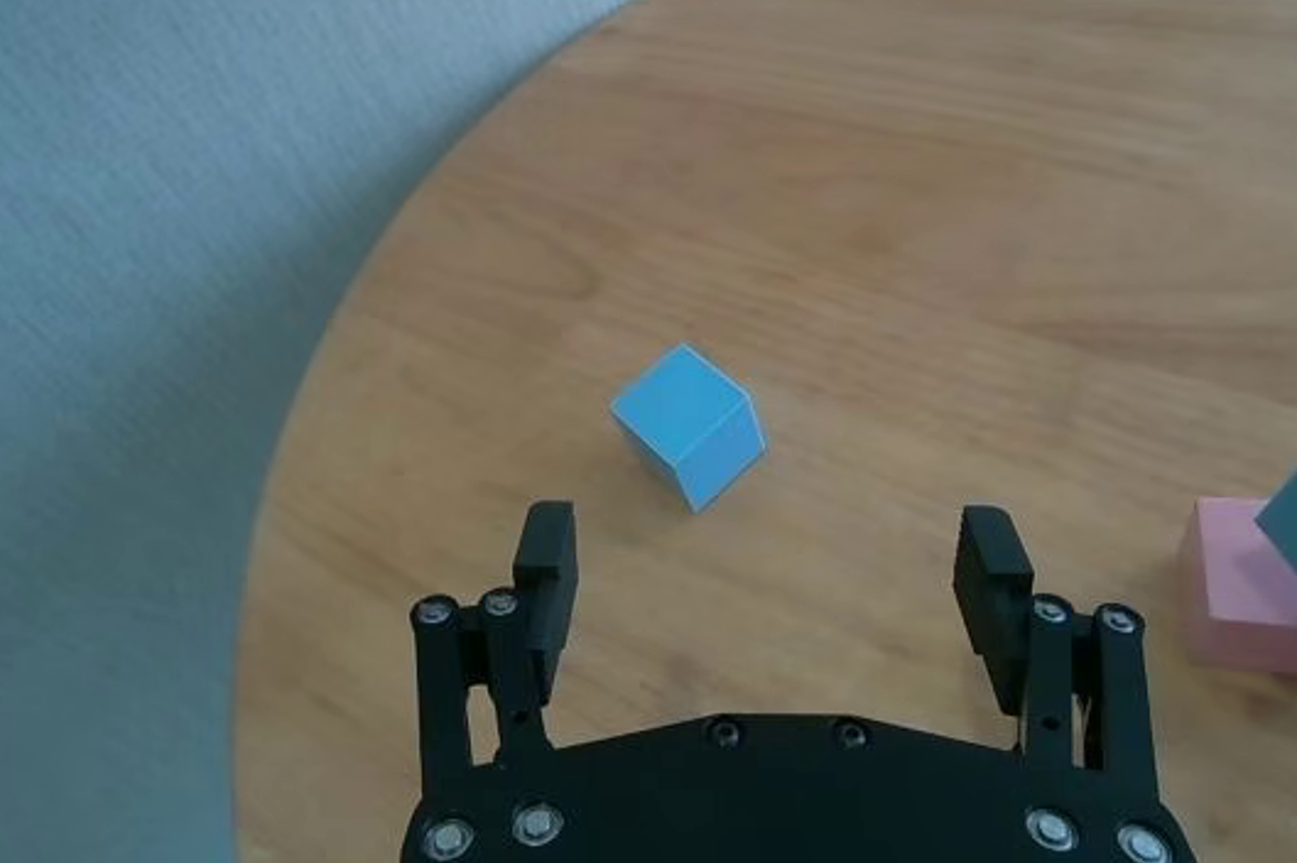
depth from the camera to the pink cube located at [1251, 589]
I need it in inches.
About 8.4 inches.

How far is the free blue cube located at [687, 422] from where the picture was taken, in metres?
Around 0.273 metres.

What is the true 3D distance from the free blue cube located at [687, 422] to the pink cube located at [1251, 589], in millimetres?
Approximately 144 millimetres.

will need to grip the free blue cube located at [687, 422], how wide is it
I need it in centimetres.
4.2 centimetres

